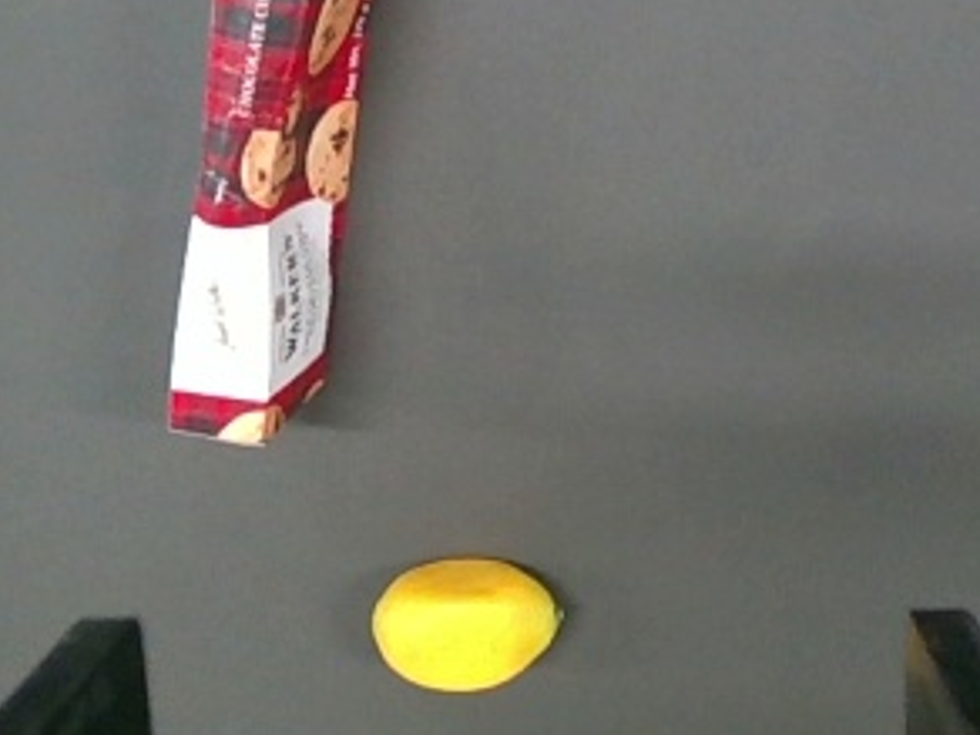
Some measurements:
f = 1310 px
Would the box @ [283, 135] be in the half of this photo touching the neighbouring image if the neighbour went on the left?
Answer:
yes
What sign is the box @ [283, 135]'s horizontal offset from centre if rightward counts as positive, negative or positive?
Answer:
negative
